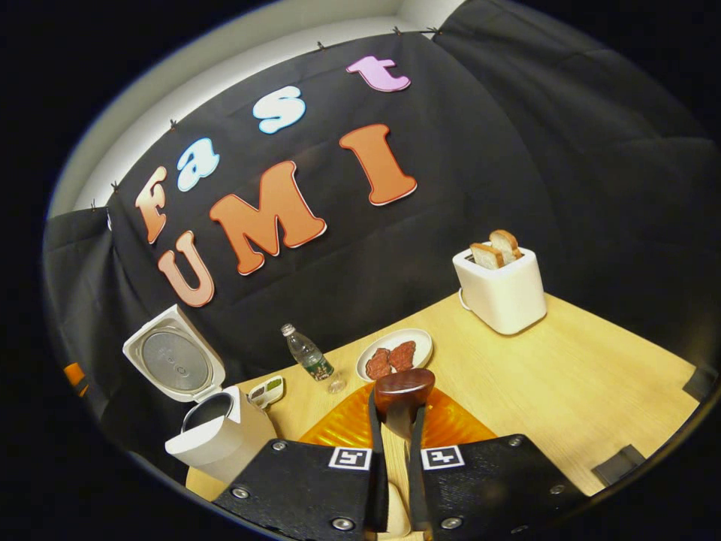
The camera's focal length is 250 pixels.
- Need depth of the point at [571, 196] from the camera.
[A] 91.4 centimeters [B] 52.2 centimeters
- [B] 52.2 centimeters
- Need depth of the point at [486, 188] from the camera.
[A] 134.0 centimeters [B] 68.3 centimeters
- [B] 68.3 centimeters
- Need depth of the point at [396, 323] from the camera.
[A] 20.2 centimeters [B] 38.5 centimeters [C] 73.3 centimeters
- [C] 73.3 centimeters
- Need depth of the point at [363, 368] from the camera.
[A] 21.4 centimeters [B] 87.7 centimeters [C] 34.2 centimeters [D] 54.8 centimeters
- [D] 54.8 centimeters
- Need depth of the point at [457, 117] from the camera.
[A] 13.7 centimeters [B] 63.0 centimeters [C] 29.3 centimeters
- [B] 63.0 centimeters
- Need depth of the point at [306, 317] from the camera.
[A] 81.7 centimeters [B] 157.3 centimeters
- [A] 81.7 centimeters
